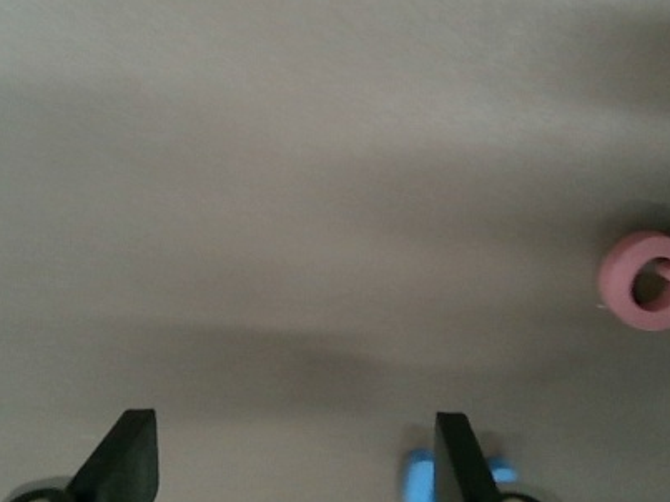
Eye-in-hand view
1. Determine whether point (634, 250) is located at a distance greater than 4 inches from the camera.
yes
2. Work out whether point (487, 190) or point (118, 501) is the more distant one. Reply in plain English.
Of the two, point (487, 190) and point (118, 501), the farther is point (487, 190).
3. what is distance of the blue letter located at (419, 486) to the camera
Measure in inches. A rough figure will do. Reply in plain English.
Seen from the camera, the blue letter located at (419, 486) lies at a depth of 9 inches.
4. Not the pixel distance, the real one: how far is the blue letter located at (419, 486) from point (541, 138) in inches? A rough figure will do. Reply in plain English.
The blue letter located at (419, 486) and point (541, 138) sit about 5 inches from each other.
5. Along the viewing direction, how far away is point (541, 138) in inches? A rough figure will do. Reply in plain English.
Judging by eye, point (541, 138) is 8 inches from the camera.
